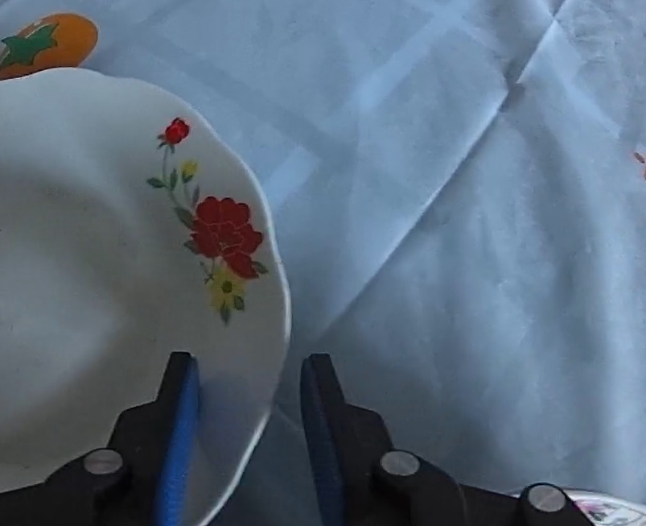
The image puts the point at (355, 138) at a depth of 7.2 inches.
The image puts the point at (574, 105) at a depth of 7.9 inches.
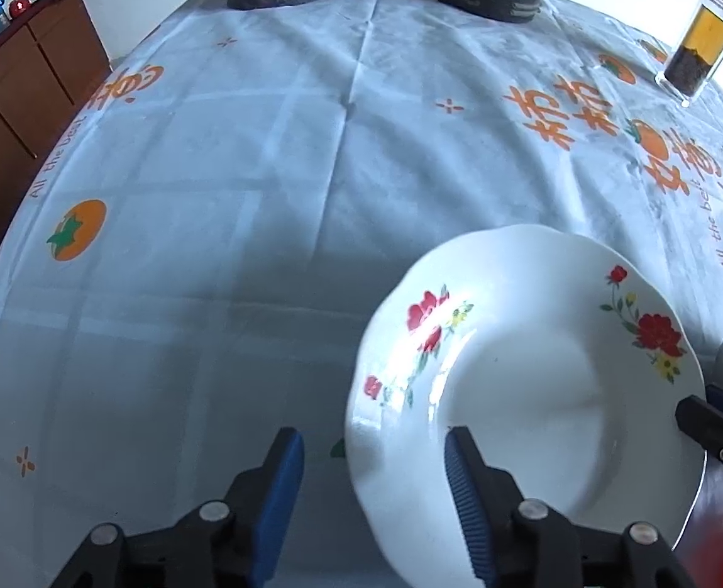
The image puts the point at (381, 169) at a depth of 9.4 inches.
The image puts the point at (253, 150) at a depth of 9.7 inches.
